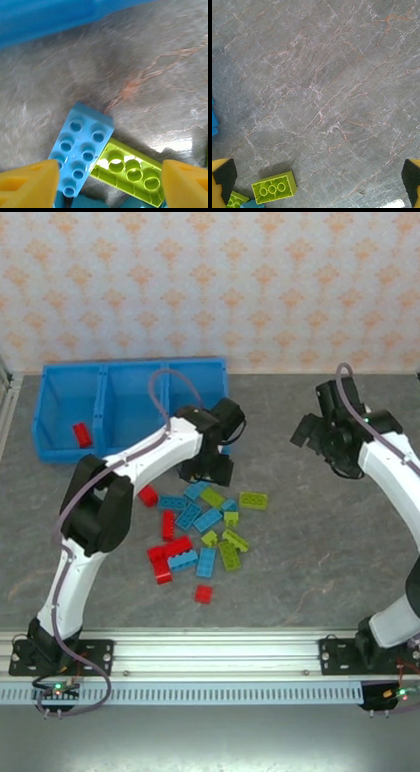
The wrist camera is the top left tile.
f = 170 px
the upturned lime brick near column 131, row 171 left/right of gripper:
right
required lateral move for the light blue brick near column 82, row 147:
left
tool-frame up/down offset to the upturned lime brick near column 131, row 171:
down by 35mm
